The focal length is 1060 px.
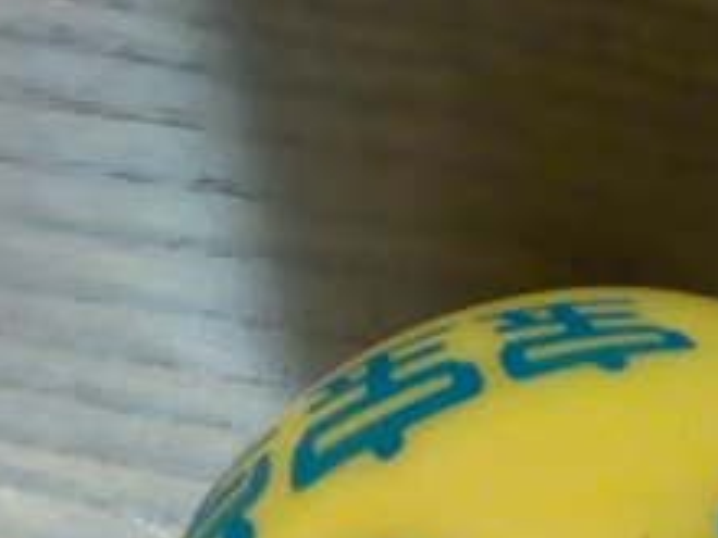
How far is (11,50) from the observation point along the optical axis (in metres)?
0.09

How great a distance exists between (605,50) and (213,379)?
0.05 m

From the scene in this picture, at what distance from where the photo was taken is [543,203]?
8.8cm

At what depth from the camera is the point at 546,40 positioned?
80mm

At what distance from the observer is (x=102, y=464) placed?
4.62 inches

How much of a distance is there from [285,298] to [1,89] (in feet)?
0.09

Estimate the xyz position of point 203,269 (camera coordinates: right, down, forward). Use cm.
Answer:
(-1.3, 0.0, 10.0)

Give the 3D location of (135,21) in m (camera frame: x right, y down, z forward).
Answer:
(-0.017, -0.019, 0.088)

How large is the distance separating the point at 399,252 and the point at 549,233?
0.53 inches

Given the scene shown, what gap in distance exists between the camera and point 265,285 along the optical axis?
0.10 metres

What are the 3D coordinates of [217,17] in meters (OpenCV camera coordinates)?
(-0.010, -0.019, 0.086)

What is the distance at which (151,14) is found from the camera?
0.09 metres

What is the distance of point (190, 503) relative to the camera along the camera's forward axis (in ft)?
0.39

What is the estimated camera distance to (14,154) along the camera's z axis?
98mm

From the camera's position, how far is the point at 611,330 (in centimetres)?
6.6
